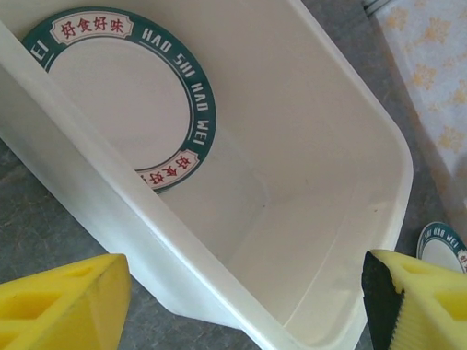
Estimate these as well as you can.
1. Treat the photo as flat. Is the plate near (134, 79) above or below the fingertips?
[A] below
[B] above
B
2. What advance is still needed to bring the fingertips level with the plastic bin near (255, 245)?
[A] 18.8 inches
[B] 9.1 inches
B
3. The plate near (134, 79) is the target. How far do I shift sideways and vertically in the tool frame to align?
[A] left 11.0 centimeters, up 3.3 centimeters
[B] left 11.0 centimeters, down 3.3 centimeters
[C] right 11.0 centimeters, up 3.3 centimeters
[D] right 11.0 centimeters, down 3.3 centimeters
B
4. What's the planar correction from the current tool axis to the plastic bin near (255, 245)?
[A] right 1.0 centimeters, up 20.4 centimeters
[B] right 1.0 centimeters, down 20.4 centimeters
B
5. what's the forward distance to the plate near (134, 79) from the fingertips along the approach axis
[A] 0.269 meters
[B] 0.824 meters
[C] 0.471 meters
A
